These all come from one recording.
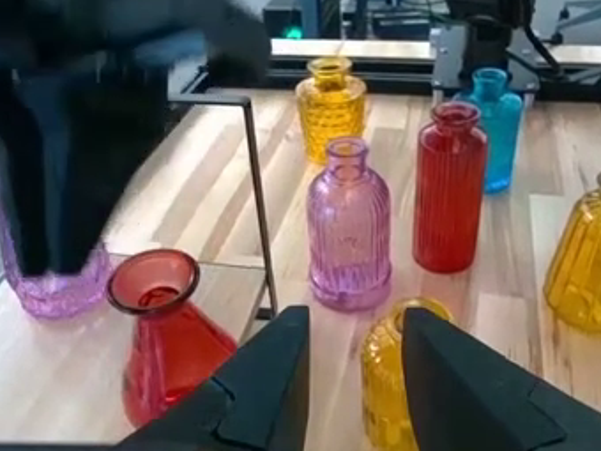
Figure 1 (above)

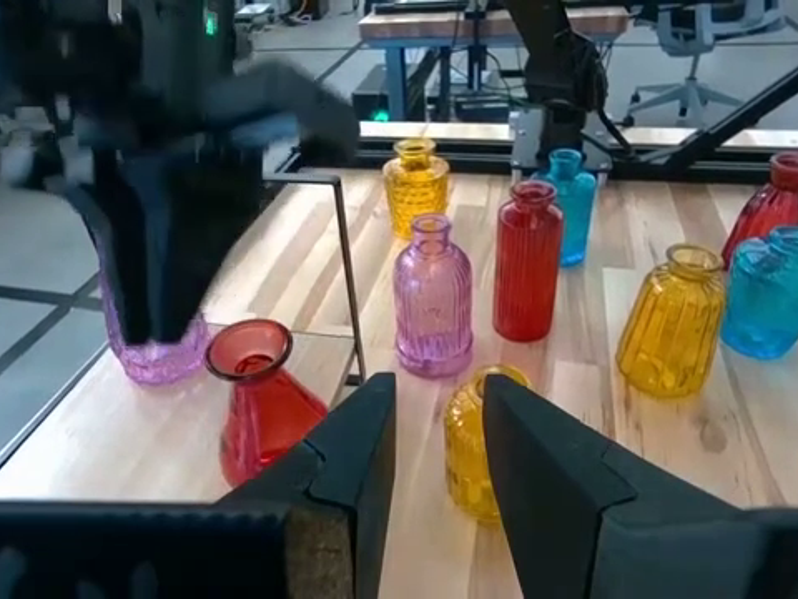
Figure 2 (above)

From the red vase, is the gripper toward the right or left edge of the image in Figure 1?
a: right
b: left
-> b: left
